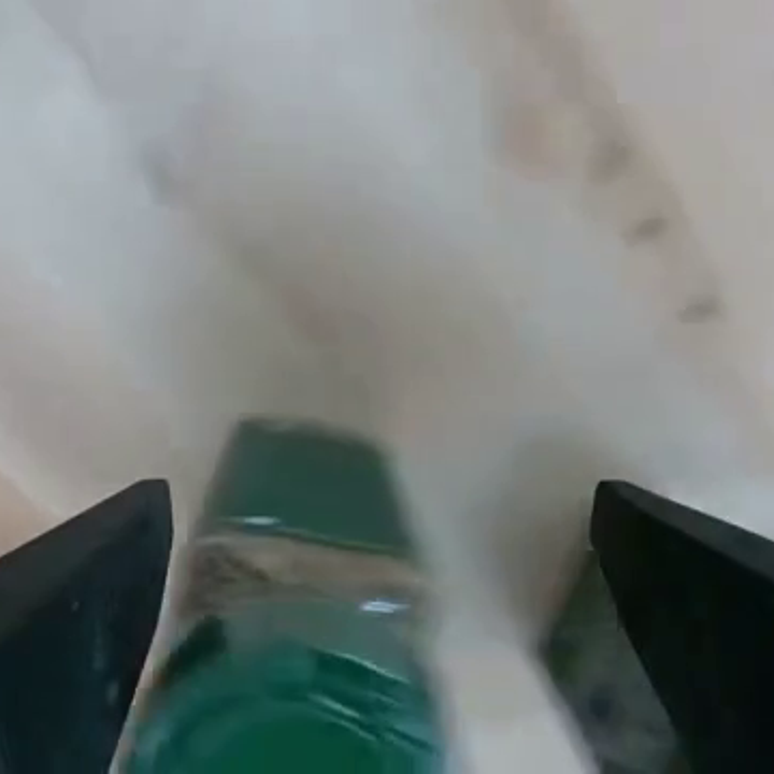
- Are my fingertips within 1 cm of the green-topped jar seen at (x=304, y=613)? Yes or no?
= No.
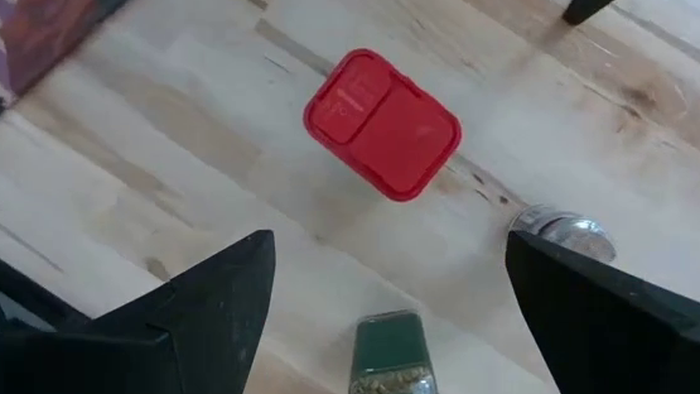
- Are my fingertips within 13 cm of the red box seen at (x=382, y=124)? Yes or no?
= Yes.
